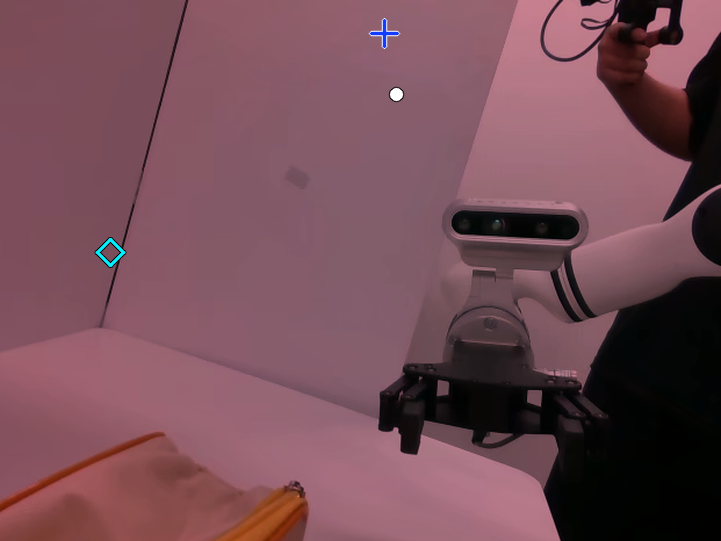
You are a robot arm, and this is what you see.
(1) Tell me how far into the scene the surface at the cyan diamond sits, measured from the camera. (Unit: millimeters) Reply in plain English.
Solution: The z-distance from the camera to the surface at the cyan diamond is 893mm.
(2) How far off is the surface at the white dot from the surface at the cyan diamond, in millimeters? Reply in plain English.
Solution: Going straight from the surface at the cyan diamond to the surface at the white dot covers 408mm.
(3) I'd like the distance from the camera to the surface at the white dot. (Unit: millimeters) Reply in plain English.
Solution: The z-distance from the camera to the surface at the white dot is 874mm.
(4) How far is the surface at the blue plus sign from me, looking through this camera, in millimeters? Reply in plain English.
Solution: From the lens, the surface at the blue plus sign is about 869mm away.
